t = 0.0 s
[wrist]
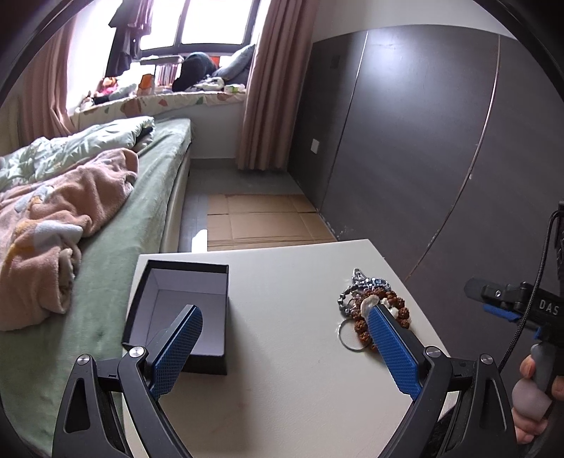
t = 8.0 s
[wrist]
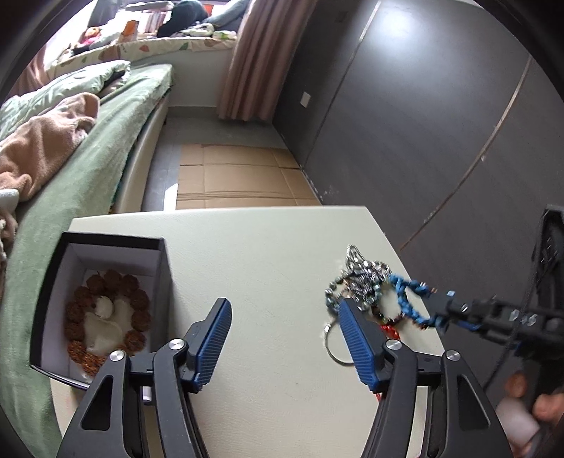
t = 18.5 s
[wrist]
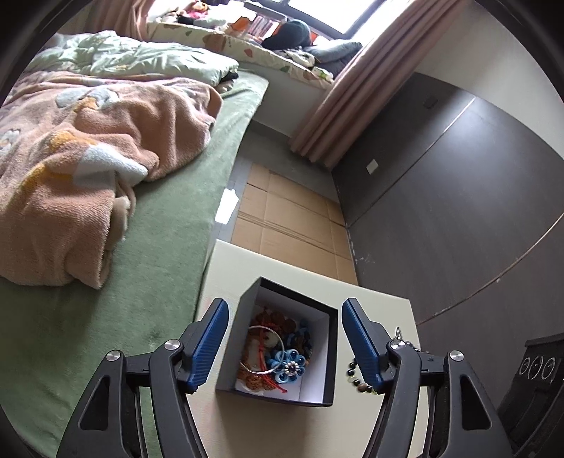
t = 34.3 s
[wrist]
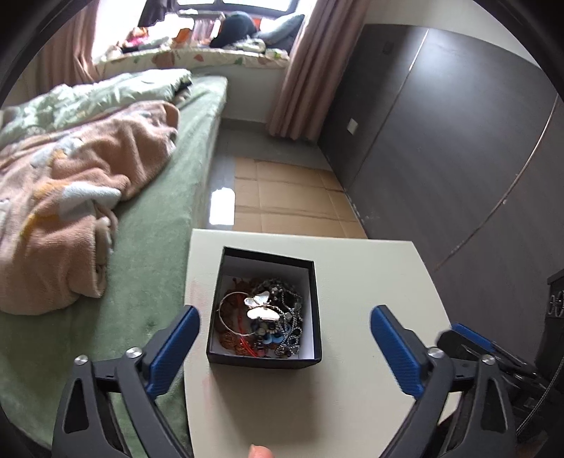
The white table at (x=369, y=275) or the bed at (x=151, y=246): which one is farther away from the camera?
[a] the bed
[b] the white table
b
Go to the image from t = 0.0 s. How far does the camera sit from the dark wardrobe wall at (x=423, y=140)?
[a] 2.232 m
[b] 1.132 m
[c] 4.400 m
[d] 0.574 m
d
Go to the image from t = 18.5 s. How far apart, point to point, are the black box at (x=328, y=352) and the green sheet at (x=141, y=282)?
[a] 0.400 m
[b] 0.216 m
b
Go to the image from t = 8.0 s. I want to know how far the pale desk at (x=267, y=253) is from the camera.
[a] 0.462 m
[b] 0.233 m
b
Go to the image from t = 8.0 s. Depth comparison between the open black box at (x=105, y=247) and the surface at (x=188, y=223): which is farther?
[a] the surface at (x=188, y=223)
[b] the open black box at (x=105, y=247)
a
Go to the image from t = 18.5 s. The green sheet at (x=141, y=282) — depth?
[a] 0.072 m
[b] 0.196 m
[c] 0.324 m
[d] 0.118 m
b
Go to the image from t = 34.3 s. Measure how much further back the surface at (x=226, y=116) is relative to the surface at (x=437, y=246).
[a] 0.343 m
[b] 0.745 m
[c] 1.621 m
b
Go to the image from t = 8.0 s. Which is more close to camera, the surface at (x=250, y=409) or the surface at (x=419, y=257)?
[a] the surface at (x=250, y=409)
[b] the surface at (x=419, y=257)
a
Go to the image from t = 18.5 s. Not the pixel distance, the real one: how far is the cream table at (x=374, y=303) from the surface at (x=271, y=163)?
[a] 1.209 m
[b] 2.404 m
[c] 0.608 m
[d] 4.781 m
a
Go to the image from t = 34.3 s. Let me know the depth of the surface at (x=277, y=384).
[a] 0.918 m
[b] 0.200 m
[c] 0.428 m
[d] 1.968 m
b
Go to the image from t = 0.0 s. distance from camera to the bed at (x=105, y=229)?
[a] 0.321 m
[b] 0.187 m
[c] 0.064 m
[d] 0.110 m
a
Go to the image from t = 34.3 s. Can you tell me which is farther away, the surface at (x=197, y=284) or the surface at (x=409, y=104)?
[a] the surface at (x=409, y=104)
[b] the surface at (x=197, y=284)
a
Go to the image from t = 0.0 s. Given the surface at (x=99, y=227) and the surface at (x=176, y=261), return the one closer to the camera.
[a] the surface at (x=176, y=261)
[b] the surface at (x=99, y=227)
a
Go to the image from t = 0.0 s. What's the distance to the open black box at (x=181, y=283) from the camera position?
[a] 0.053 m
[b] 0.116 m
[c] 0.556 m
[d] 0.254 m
d
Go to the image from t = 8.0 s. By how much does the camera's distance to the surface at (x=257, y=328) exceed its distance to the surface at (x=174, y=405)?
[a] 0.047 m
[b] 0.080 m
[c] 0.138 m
c
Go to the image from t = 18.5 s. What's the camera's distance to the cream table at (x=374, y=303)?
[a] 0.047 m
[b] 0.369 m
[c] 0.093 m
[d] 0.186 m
b
